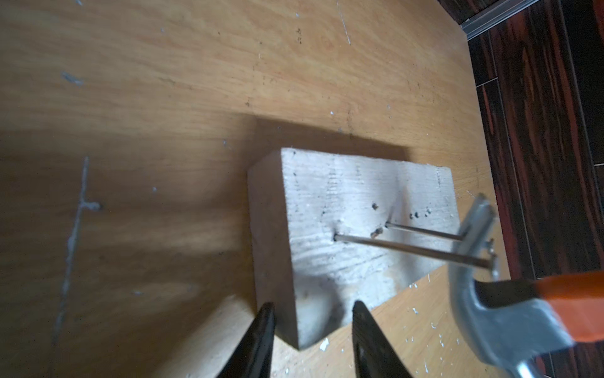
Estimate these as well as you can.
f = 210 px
the wooden block at 343,202 left-right offset relative to the gripper (metres) = right: 0.018
the wooden block at 343,202 vertical displacement from fingertip boresight, wrist camera (metres) = up: 0.034
the wooden block at 343,202 distance to camera (metres) = 0.109
